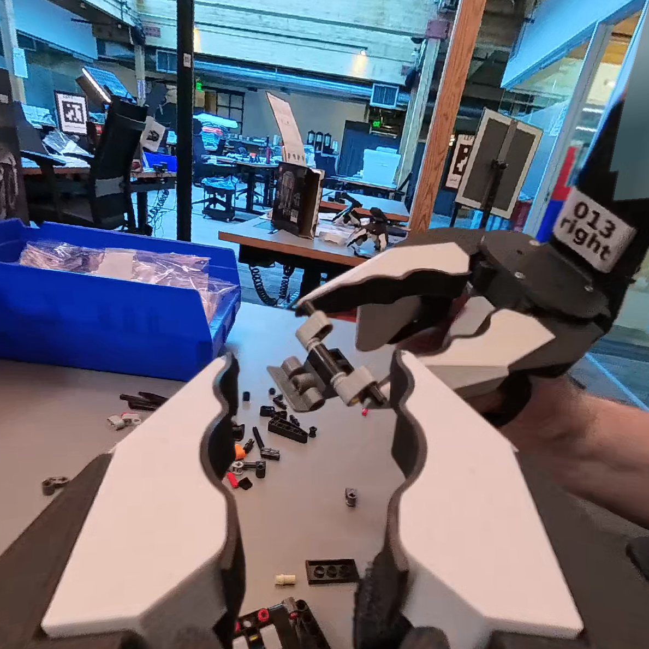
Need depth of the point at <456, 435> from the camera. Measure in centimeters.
~9.3 cm
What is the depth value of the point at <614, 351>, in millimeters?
~3421 mm
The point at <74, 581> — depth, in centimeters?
~5.9 cm
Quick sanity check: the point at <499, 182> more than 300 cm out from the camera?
No
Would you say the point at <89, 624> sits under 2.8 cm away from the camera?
No
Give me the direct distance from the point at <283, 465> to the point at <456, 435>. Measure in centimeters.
~27.6 cm
